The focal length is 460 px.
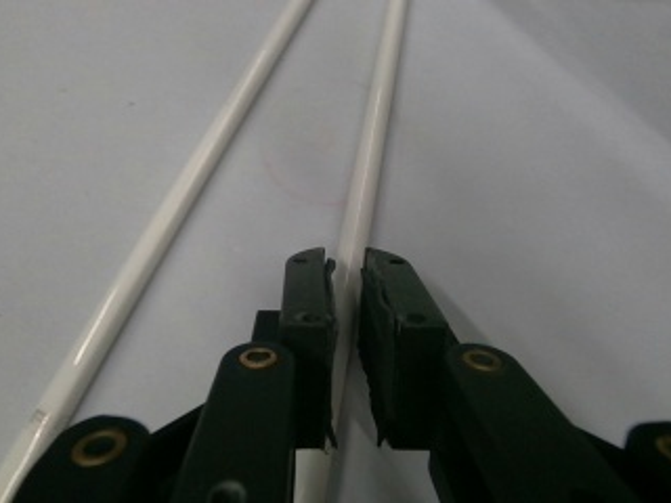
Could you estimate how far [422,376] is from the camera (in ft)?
0.241

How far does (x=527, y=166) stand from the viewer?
0.124 m

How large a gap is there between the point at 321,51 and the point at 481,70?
0.046m

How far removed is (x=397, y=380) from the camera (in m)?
0.074

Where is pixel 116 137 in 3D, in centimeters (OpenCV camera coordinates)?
(-6.3, -3.3, 12.6)

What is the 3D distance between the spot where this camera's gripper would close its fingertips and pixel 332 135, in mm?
43

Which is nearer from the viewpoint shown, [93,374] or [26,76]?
[93,374]

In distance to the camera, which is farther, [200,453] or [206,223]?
[206,223]

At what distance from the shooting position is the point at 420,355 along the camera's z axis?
73mm

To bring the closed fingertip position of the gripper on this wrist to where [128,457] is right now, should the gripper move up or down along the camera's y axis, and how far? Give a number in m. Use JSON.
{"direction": "down", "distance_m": 0.016}

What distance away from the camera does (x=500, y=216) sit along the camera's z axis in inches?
4.73

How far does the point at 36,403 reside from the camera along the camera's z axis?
0.106 meters

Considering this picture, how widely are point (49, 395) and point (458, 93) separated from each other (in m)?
0.134

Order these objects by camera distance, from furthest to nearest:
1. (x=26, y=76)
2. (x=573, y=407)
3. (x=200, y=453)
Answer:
(x=26, y=76)
(x=573, y=407)
(x=200, y=453)

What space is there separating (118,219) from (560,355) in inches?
4.60

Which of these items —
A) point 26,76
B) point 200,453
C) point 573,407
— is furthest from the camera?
point 26,76

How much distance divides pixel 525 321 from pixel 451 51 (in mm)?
78

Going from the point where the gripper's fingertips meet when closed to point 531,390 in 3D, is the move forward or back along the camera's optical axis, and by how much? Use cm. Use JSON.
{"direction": "back", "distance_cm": 4.8}

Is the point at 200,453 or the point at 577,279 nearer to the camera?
the point at 200,453

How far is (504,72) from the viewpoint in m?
0.131

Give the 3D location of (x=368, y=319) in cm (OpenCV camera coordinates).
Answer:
(0.6, 1.3, 8.8)

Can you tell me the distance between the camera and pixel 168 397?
0.107 metres

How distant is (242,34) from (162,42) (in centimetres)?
2.5

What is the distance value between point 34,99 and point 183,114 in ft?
0.155

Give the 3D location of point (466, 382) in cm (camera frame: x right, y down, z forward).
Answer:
(1.8, 1.8, 6.6)

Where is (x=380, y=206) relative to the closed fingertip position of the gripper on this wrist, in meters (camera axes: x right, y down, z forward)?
(0.012, -0.020, 0.008)

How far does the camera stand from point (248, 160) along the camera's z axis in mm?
124
